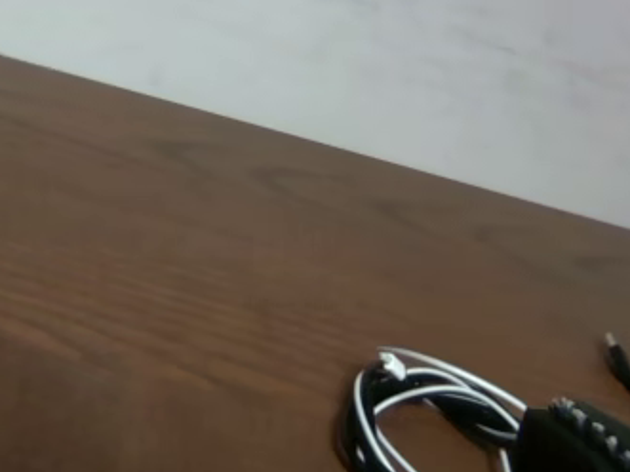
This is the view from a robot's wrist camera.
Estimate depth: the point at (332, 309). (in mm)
~406 millimeters.
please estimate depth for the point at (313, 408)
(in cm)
~33.1 centimeters.
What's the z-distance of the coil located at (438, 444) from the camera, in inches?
~13.5 inches.
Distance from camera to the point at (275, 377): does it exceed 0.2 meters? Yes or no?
Yes.
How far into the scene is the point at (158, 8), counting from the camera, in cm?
~53.8 centimeters.
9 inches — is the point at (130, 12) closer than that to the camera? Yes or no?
No.
